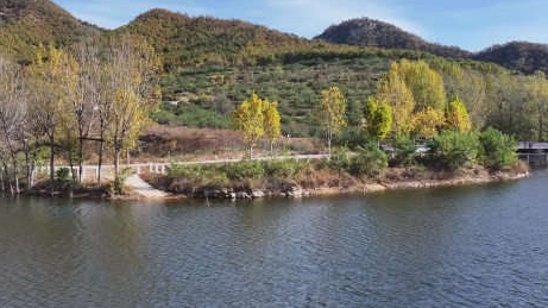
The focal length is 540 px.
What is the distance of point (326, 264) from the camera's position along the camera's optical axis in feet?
73.9

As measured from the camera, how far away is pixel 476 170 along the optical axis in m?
52.7

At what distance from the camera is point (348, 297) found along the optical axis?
1862 cm

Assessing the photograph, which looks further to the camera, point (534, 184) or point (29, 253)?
point (534, 184)

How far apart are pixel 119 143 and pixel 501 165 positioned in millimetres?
37537

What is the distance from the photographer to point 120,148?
41586mm

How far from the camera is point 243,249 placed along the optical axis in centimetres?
2491

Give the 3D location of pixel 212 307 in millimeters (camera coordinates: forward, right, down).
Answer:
(17627, -2011, 4972)

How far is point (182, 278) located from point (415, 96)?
2260 inches

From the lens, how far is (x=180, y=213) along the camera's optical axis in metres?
33.4

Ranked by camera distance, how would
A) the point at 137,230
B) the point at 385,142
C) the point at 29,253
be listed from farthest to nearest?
the point at 385,142, the point at 137,230, the point at 29,253

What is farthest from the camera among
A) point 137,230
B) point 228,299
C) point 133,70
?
point 133,70

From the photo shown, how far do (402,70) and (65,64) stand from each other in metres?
49.2

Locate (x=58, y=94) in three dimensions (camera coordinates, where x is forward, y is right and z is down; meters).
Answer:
(39.88, -16.07, -4.44)

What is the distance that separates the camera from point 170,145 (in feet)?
187

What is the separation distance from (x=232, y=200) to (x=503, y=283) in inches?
866

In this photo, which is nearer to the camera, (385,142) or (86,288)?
(86,288)

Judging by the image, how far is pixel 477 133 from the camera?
57593mm

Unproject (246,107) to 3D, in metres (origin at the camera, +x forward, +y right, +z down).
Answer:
(50.39, -2.57, -4.34)

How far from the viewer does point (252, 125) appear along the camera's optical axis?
49.9 metres

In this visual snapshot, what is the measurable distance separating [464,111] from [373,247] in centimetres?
4574

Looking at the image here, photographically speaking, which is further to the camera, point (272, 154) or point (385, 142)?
point (385, 142)

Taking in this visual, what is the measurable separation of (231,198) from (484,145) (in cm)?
2945
